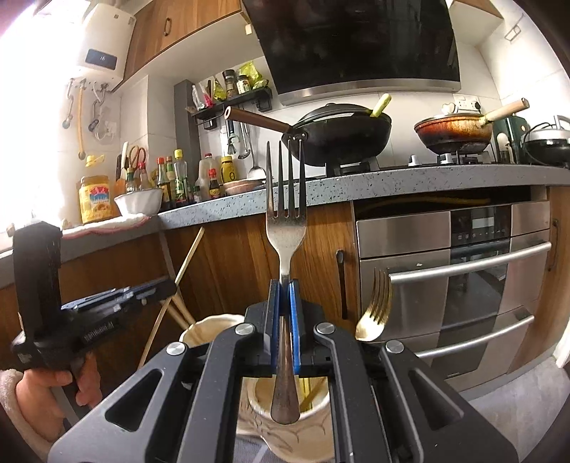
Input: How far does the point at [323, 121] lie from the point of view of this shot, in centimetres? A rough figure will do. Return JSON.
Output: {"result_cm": 49}
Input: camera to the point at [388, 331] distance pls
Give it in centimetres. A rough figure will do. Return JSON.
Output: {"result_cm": 42}
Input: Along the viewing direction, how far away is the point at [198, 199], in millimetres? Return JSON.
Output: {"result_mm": 915}
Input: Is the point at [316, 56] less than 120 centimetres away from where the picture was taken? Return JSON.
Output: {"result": true}
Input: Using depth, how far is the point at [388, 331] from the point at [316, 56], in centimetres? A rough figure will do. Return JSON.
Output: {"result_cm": 100}
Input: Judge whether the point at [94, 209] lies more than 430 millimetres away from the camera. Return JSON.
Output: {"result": true}
